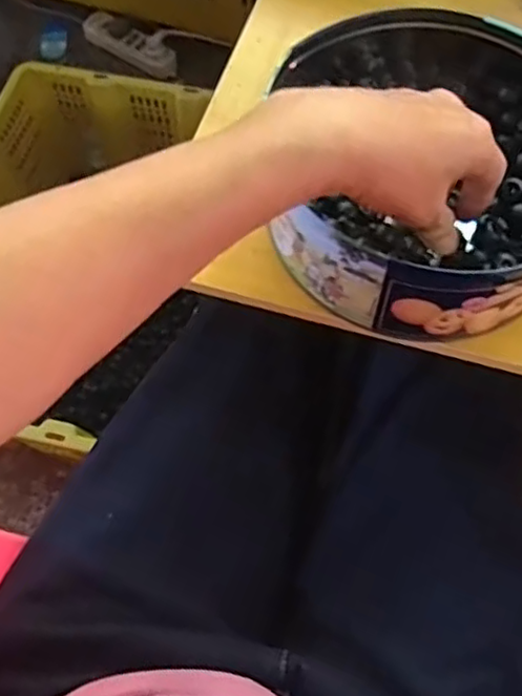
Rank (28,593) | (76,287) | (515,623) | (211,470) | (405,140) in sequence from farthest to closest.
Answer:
(211,470) → (28,593) → (515,623) → (405,140) → (76,287)

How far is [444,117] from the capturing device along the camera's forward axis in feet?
1.009

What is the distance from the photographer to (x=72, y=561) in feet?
1.506

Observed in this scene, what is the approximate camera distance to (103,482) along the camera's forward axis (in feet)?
1.633

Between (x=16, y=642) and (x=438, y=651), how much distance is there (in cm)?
25.8

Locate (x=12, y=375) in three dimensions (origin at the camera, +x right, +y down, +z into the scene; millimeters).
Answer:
(-89, 9, 252)

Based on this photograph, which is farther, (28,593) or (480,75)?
(28,593)

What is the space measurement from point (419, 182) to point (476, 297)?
74mm

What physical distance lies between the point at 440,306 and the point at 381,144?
0.102 metres

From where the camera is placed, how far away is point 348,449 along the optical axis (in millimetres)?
526

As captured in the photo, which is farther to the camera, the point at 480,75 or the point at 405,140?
the point at 480,75

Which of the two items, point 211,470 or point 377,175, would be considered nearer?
point 377,175

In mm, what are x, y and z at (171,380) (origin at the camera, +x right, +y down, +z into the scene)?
(-69, 25, 540)

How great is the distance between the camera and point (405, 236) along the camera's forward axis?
39.4cm

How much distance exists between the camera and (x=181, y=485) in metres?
0.498

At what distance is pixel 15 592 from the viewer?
464 mm

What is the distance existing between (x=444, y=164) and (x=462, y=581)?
0.855ft

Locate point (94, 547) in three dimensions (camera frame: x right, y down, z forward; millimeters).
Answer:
(-109, 130, 467)

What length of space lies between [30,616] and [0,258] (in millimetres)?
285

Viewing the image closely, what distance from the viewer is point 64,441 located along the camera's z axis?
0.681 meters

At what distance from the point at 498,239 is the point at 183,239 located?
0.203m

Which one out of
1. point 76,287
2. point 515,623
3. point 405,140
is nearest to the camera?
point 76,287

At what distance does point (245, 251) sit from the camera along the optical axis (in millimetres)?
425
